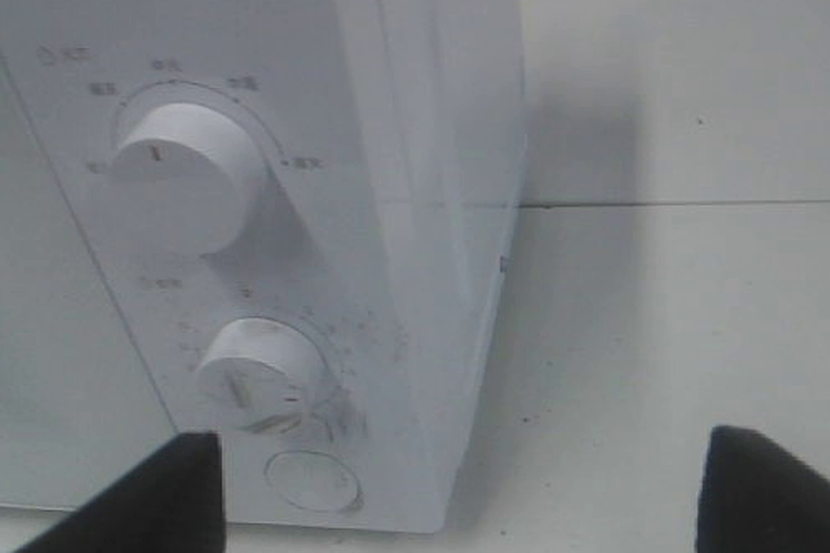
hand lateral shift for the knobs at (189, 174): left 6.6cm
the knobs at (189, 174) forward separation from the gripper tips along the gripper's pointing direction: 10.4cm
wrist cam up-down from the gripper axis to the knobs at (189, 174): up 2.1cm
